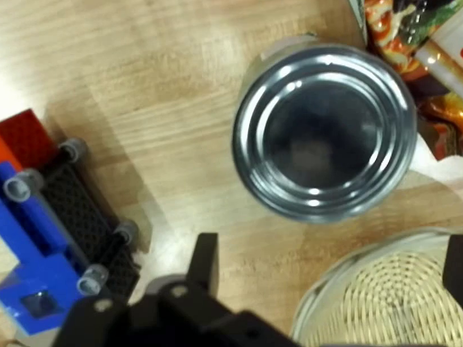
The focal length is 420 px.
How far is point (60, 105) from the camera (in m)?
0.219
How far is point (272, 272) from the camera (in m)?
0.267
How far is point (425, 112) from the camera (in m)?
0.189
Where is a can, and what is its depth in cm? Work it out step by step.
Position in the image: (325, 122)
Endpoints: (298, 220), (348, 46)
Size in the image = sqrt((348 - 298)^2 + (220 - 46)^2) = 181 px
Actual size ≈ 7.1 cm
Depth = focal length * actual size / size in the image = 420 * 7.1 / 181 = 16.5 cm
